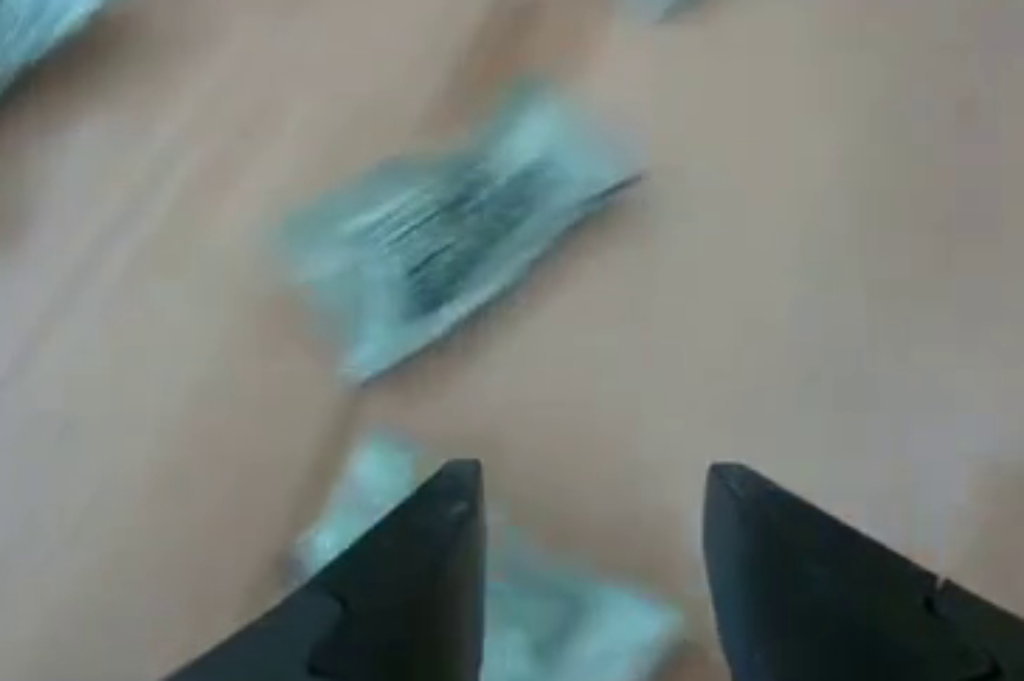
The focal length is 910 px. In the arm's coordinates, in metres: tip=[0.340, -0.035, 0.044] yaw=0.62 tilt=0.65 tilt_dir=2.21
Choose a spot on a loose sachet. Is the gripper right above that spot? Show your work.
Loose sachet: pixel (521, 645)
Spot straight below the gripper: (581, 534)
Error right in the picture ≈ -0.009 m
Error up in the picture ≈ -0.017 m
Picture right, in the arm's axes = (cos(yaw), sin(yaw)) = (cos(0.62), sin(0.62)) = (0.814, 0.581)
Picture up, in the arm's axes = (-sin(yaw), cos(yaw)) = (-0.581, 0.814)
Move = error right × picture right + error up × picture up = -0.009 × (0.814, 0.581) + (-0.017) × (-0.581, 0.814) = (0.003, -0.019) m
Target = tip + move = (0.340, -0.035) + (0.003, -0.019) = (0.343, -0.054) m
Distance to move = √(0.003² + (-0.019)²) = 0.019 m
Lined up (within 0.02 m)? 0.019 < 0.02, so yes
